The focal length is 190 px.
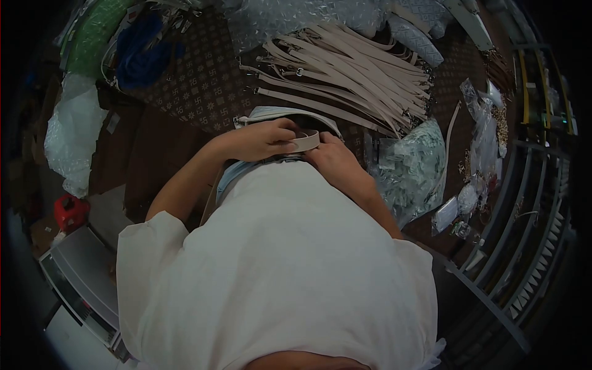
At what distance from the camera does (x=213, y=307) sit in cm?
11.6

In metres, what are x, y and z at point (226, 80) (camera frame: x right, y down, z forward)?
(-0.194, -0.297, 0.449)

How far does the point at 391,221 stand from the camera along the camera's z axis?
1.036 ft

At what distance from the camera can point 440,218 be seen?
22.96 inches

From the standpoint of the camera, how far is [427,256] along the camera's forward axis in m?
0.240

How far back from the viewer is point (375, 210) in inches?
11.56

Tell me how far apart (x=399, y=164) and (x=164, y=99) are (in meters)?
0.734

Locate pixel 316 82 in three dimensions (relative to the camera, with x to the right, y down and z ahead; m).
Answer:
(0.056, -0.276, 0.451)

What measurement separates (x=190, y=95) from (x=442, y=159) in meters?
0.803

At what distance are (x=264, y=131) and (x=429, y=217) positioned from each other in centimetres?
68.6

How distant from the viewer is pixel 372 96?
0.457m

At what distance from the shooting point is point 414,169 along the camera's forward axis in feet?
1.534

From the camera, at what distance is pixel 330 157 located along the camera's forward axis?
0.985 feet

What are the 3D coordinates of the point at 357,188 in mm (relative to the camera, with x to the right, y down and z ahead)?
(98, 4, 288)

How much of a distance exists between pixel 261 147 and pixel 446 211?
73.8 centimetres

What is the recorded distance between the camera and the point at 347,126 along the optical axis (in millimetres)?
522

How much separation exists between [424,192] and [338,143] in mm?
383

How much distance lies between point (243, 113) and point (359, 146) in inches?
13.45
